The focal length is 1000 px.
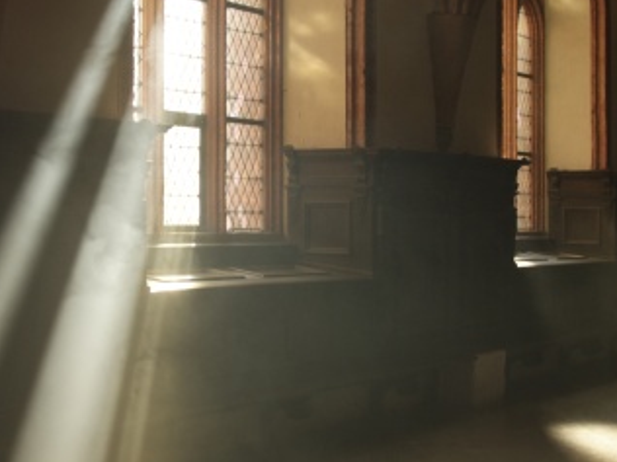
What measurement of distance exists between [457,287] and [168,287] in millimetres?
3468

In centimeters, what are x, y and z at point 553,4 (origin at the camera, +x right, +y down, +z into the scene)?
(291, -271, 1213)

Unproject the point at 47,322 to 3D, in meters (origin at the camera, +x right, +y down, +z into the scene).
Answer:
(-1.46, 0.51, 5.52)

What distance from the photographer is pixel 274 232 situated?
8608 millimetres

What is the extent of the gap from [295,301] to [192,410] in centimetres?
127

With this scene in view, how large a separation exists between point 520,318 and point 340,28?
11.7 feet

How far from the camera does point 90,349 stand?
5745mm

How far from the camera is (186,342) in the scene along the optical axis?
657cm

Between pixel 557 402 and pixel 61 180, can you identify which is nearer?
pixel 61 180

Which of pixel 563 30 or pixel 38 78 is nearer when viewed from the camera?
pixel 38 78

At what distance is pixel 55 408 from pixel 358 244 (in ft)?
11.2

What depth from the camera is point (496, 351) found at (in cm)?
965

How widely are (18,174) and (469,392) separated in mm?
5235

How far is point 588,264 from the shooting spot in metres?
11.4

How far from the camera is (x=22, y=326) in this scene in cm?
541

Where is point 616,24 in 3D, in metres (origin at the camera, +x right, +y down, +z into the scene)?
(3.66, -2.48, 12.23)

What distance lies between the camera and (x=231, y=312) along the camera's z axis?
691 centimetres

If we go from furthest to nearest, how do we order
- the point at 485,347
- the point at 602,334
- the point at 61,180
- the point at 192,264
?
the point at 602,334, the point at 485,347, the point at 192,264, the point at 61,180

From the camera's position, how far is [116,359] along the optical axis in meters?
5.86

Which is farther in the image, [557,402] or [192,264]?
[557,402]

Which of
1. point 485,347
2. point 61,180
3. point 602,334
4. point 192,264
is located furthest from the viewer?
point 602,334

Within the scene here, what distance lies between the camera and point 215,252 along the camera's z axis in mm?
7940

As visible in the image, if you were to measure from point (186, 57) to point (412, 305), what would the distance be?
2.85m
